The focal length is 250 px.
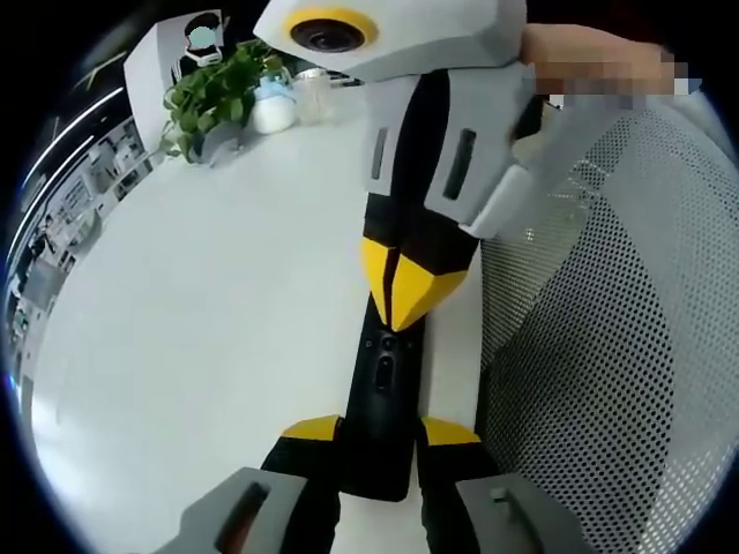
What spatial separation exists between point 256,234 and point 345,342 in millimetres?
153

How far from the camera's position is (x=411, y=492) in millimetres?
96

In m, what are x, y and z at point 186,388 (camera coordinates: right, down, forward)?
(-0.146, 0.071, 0.129)

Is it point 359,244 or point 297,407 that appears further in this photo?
point 359,244

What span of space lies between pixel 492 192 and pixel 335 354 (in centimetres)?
12.4

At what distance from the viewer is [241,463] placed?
103mm

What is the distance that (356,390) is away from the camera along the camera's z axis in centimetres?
12.4

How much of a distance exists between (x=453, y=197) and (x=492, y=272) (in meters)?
0.12

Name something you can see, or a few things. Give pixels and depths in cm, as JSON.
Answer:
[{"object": "remote", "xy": [381, 403], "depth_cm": 11.9}]

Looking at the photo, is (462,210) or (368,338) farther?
(368,338)

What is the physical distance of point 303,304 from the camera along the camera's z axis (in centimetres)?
16.9

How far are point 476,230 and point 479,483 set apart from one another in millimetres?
83

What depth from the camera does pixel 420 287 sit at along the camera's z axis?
0.329 feet

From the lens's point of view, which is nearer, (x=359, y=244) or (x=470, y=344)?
(x=470, y=344)

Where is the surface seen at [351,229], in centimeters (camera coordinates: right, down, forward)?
(-2.7, -5.9, 21.5)

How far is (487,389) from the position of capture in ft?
0.46

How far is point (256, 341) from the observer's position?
0.15 metres

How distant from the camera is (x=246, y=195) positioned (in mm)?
272
